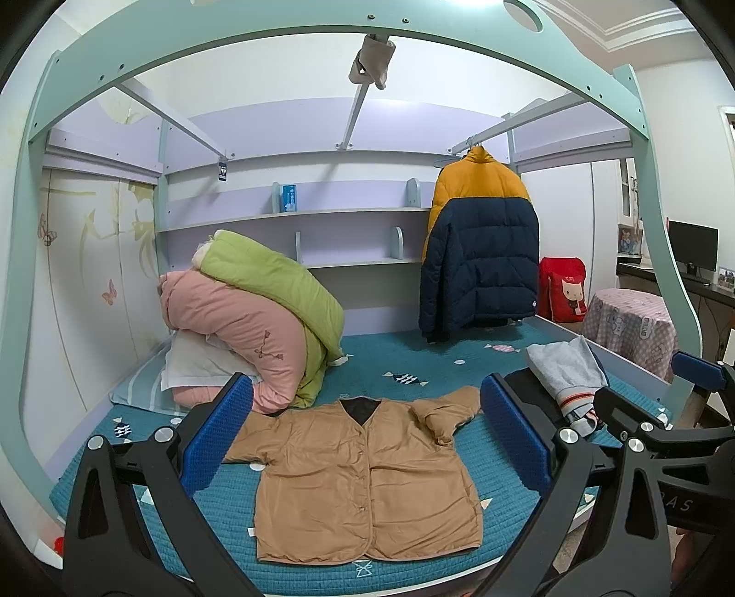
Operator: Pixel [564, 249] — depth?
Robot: 1573 mm
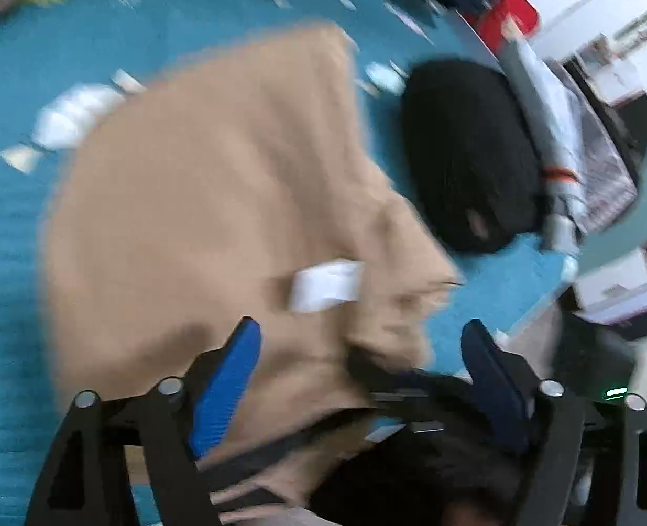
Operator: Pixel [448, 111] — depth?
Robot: 345 mm
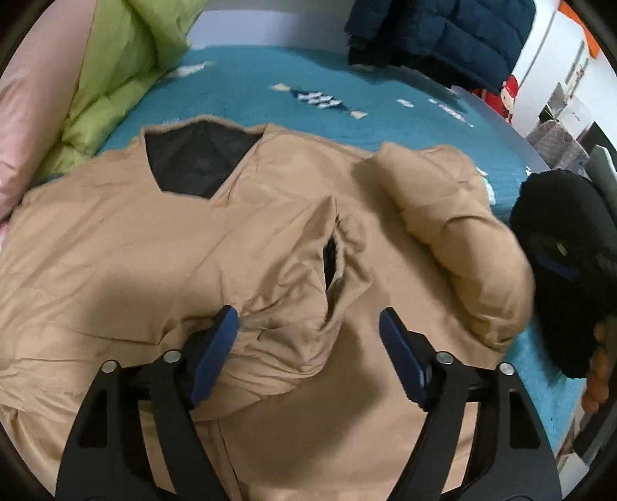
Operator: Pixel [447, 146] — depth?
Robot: 328 mm
